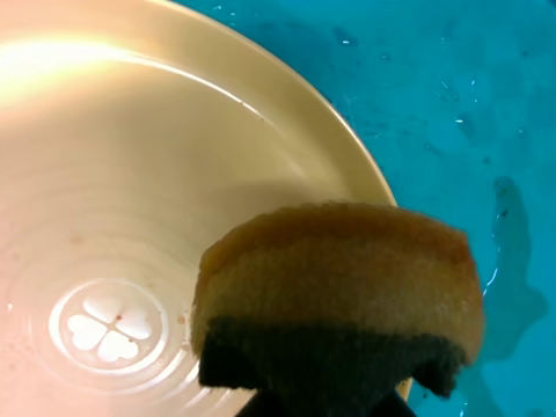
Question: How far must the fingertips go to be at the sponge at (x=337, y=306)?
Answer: about 28 millimeters

